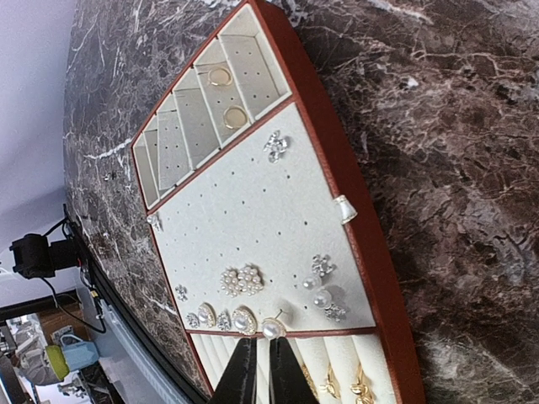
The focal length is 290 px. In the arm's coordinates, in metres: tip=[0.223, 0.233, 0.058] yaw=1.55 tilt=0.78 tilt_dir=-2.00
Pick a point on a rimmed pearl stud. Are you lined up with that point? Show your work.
Rimmed pearl stud: at (206, 316)
Where the gripper would land if lowered straight down: (305, 319)
Error right in the picture ≈ -0.067 m
Error up in the picture ≈ -0.025 m
Picture right, in the arm's axes = (cos(yaw), sin(yaw)) = (cos(1.55), sin(1.55)) = (0.021, 1.000)
Picture up, in the arm's axes = (-sin(yaw), cos(yaw)) = (-1.000, 0.021)
Move = error right × picture right + error up × picture up = -0.067 × (0.021, 1.000) + (-0.025) × (-1.000, 0.021) = (0.024, -0.068) m
Goal = tip + move = (0.223, 0.233) + (0.024, -0.068) = (0.247, 0.165) m
Distance to move = √(0.024² + (-0.068)²) = 0.072 m
Lined up (within 0.02 m)? 0.072 ≥ 0.02, so no
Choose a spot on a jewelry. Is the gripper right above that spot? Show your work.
Jewelry: at (244, 320)
Where the gripper would land if lowered straight down: (305, 319)
Error right in the picture ≈ -0.035 m
Error up in the picture ≈ -0.014 m
Picture right, in the arm's axes = (cos(yaw), sin(yaw)) = (cos(1.55), sin(1.55)) = (0.021, 1.000)
Picture up, in the arm's axes = (-sin(yaw), cos(yaw)) = (-1.000, 0.021)
Move = error right × picture right + error up × picture up = -0.035 × (0.021, 1.000) + (-0.014) × (-1.000, 0.021) = (0.013, -0.035) m
Goal = tip + move = (0.223, 0.233) + (0.013, -0.035) = (0.236, 0.198) m
Distance to move = √(0.013² + (-0.035)²) = 0.037 m
Lined up (within 0.02 m)? 0.037 ≥ 0.02, so no
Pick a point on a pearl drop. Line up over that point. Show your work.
Pearl drop: at (322, 296)
Where the gripper would land if lowered straight down: (305, 319)
Error right in the picture ≈ 0.010 m
Error up in the picture ≈ 0.017 m
Picture right, in the arm's axes = (cos(yaw), sin(yaw)) = (cos(1.55), sin(1.55)) = (0.021, 1.000)
Picture up, in the arm's axes = (-sin(yaw), cos(yaw)) = (-1.000, 0.021)
Move = error right × picture right + error up × picture up = 0.010 × (0.021, 1.000) + 0.017 × (-1.000, 0.021) = (-0.017, 0.010) m
Goal = tip + move = (0.223, 0.233) + (-0.017, 0.010) = (0.206, 0.243) m
Distance to move = √((-0.017)² + 0.010²) = 0.01972 m
Already lined up (within 0.02 m)? 0.01972 < 0.02, so yes
